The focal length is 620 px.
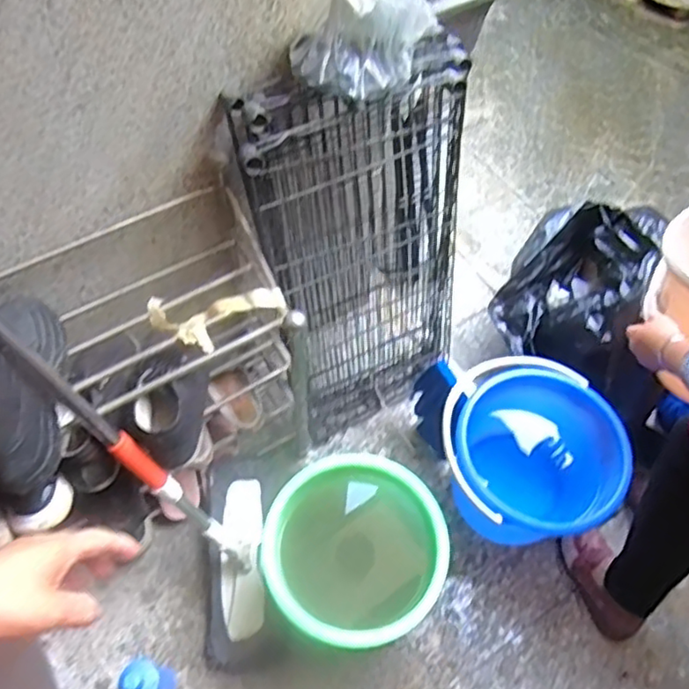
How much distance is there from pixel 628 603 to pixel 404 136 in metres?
0.946

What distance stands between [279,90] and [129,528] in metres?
0.745

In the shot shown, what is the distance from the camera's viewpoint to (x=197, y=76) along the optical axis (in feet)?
2.666

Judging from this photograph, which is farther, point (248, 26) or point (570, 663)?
point (570, 663)

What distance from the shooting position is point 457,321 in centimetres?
173.9

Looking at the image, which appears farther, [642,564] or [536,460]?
[536,460]

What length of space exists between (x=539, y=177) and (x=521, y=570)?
1287 millimetres

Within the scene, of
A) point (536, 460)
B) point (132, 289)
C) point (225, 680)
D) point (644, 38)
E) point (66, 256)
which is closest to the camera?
point (66, 256)

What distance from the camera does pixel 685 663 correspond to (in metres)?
1.204

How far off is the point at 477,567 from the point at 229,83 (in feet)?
3.305

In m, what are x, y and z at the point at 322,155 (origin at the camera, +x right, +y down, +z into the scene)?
(-0.034, -0.282, 0.933)

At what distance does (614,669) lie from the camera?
1205 mm

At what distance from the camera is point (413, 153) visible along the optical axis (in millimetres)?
1024

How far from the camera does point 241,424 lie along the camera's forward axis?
1.184m

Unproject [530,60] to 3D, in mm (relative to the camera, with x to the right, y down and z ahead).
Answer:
(697, -1063, 2335)

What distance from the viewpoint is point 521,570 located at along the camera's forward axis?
1.264 m

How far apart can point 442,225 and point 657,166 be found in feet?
4.183

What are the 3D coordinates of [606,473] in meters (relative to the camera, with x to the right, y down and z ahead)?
(0.480, 0.236, 1.144)

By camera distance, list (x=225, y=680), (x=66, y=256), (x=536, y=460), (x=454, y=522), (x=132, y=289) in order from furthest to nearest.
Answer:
(x=536, y=460), (x=454, y=522), (x=225, y=680), (x=132, y=289), (x=66, y=256)

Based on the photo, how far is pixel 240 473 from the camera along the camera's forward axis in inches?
50.73

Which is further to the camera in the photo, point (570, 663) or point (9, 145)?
point (570, 663)

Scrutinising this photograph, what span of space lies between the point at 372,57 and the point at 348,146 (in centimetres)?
15.5

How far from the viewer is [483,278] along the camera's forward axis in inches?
71.60
